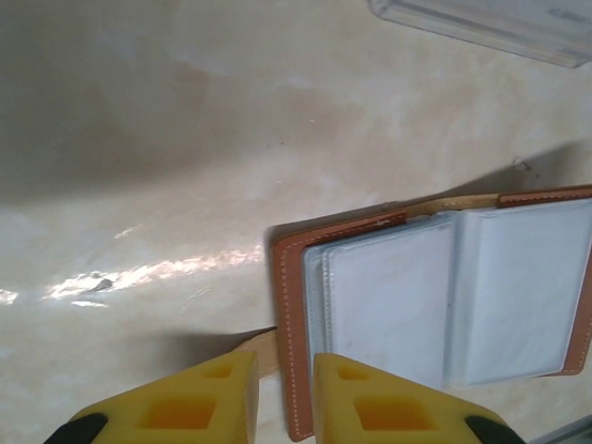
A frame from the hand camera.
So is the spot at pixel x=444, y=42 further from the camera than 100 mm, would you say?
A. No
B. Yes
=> B.
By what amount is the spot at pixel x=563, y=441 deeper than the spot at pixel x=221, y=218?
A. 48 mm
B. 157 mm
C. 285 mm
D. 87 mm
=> B.
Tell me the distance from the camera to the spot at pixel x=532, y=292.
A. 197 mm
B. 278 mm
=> A.
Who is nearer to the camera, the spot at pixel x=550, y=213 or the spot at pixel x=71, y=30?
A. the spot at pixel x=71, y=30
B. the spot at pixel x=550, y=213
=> A.
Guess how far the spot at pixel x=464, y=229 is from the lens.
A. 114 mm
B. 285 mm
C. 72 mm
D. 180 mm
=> D.
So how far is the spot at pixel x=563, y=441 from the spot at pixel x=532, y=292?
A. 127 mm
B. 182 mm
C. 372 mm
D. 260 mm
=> B.
